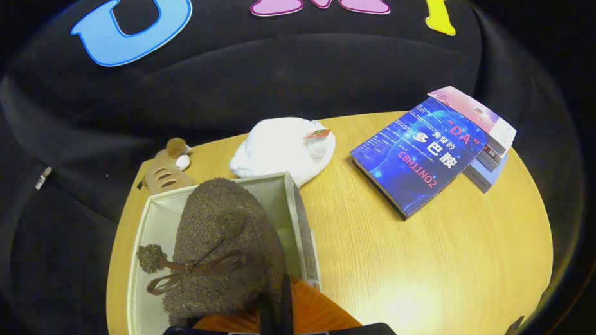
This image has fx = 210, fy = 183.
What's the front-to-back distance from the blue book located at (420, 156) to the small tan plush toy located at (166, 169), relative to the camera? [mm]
Roughly 89 mm farther from the camera.
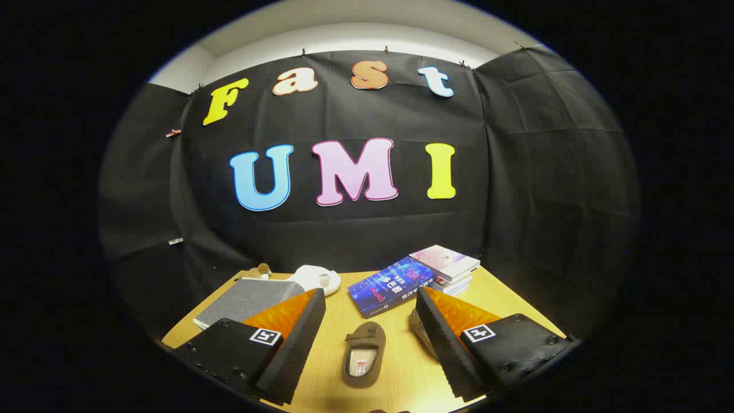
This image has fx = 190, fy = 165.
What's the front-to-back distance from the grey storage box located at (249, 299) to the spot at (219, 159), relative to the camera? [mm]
Roughly 358 mm farther from the camera.
